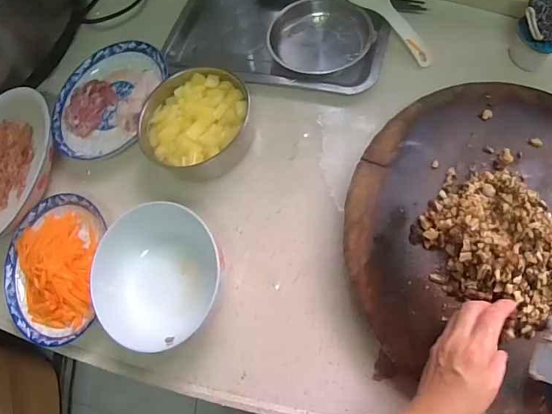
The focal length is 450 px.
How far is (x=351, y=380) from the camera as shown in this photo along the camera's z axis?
0.443 metres

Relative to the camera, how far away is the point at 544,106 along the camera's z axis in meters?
0.464

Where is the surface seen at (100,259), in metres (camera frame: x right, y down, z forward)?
(-0.193, 0.050, 0.463)

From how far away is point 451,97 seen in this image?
48.4 centimetres

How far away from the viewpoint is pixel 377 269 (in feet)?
1.412

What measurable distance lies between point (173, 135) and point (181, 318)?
8.08 inches

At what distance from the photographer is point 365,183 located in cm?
46.6

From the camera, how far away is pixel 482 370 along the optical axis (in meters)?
0.320

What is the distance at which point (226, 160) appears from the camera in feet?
1.779

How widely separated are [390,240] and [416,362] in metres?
0.124

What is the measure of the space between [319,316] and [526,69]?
0.424 meters

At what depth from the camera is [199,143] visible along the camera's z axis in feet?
1.696

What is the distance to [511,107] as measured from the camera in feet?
1.532

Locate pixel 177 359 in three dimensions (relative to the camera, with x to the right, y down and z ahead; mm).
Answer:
(-118, 164, 482)

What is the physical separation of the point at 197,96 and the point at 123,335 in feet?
0.928

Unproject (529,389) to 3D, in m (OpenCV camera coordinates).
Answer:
(0.255, 0.189, 0.385)

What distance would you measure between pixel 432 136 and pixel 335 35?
21.5 cm
